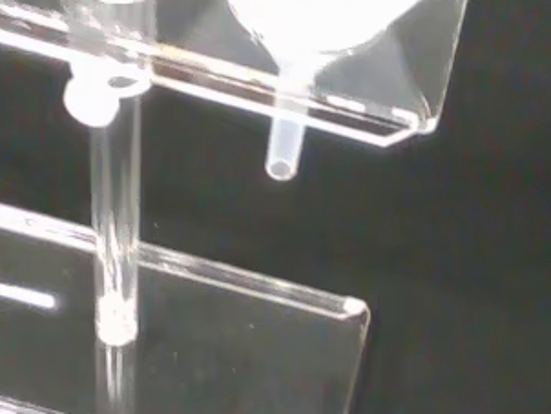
What's the depth of the spot at pixel (318, 166) in this frame, in cm?
=> 53.6 centimetres.
Which is the far one, the spot at pixel (469, 207) or the spot at pixel (121, 33)?
=> The spot at pixel (469, 207).
Answer this for the image: the spot at pixel (475, 46) closer to the camera than the spot at pixel (398, 259)?
=> No.
What's the camera's distance to the spot at pixel (349, 261), in cm?
=> 49.9 centimetres.
Next, the distance between the spot at pixel (121, 33) and the spot at pixel (398, 259). Use cm.
=> 23.4 centimetres.
Give the 3D distance separating the spot at pixel (203, 287) and the spot at pixel (475, 46). Use cm.
=> 22.9 centimetres.
